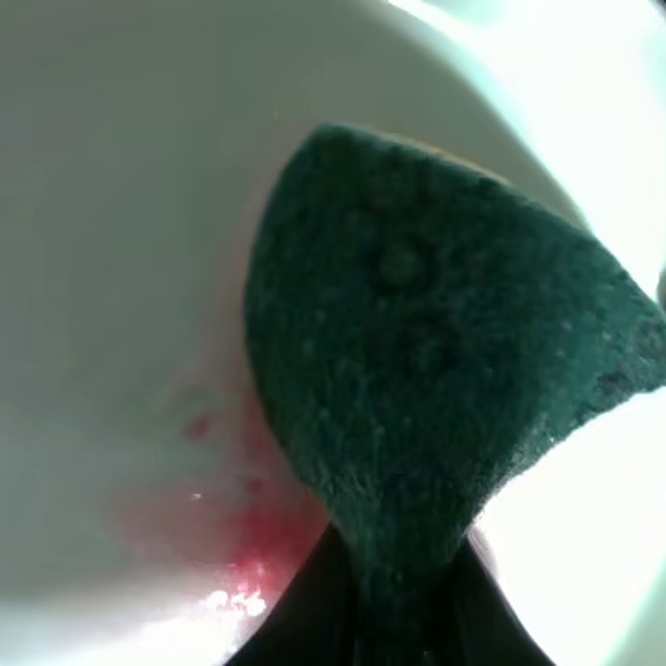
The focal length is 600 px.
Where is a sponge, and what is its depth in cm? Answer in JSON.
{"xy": [428, 370], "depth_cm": 7.7}
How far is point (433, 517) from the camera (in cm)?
7.7
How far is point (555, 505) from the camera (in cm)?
12.1
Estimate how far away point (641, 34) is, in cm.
9.0
